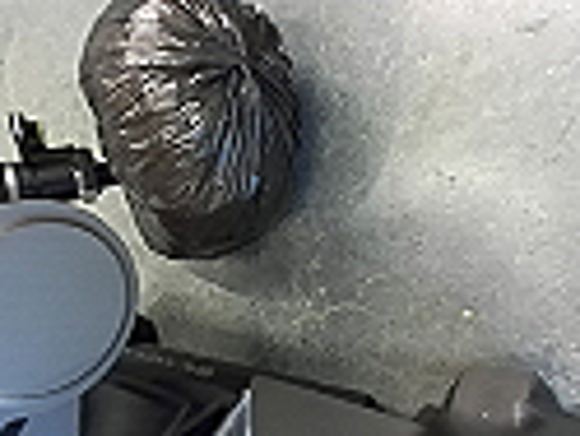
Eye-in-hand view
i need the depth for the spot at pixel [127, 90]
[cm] 39 cm
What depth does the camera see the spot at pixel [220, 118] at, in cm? 39 cm
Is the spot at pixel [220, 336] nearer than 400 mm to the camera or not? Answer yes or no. no
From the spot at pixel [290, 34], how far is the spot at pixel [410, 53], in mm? 166 mm
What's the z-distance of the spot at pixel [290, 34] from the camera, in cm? 52 cm
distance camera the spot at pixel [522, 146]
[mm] 361 mm
